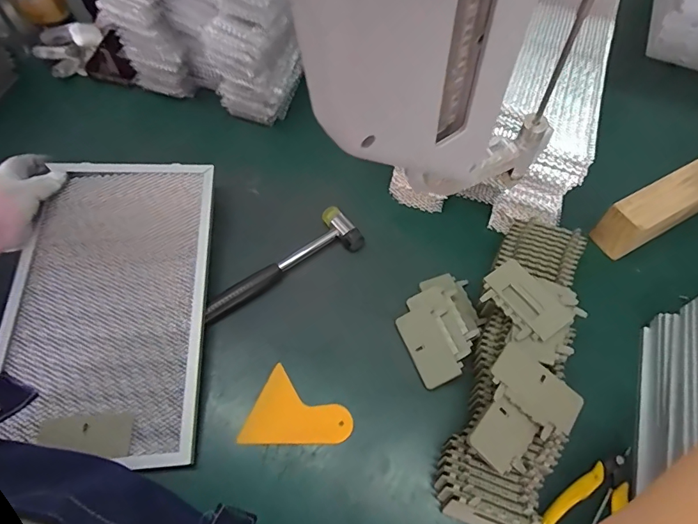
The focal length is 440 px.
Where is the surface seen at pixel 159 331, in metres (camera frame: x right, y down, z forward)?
(-0.199, 0.075, 0.471)

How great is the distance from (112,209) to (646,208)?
62.7 centimetres

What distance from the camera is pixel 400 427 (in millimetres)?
432

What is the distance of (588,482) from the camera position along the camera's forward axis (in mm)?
389

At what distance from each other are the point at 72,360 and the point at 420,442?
366 mm

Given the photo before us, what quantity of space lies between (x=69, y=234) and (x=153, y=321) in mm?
151

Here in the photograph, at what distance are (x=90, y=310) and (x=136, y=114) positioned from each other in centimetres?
30.9

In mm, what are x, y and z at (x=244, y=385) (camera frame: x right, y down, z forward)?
(-107, 128, 453)

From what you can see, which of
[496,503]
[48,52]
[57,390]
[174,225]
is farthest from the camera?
[48,52]

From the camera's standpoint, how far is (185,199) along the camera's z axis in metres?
0.53

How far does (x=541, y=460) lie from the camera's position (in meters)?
0.37

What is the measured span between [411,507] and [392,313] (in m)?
0.20

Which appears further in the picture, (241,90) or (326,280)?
(241,90)

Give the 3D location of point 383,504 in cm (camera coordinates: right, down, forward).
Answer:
(3.3, 23.0, 40.3)

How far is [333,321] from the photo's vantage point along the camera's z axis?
19.17 inches

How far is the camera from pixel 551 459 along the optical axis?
373mm

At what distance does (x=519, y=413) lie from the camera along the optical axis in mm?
376

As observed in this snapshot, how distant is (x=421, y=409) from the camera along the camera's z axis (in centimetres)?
43.8

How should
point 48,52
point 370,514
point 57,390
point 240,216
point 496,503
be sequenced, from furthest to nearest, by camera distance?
point 48,52 → point 240,216 → point 57,390 → point 370,514 → point 496,503

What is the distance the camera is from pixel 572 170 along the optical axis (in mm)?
448

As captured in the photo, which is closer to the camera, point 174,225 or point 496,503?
point 496,503

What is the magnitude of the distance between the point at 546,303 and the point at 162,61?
551 millimetres

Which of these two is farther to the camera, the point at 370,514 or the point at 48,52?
the point at 48,52
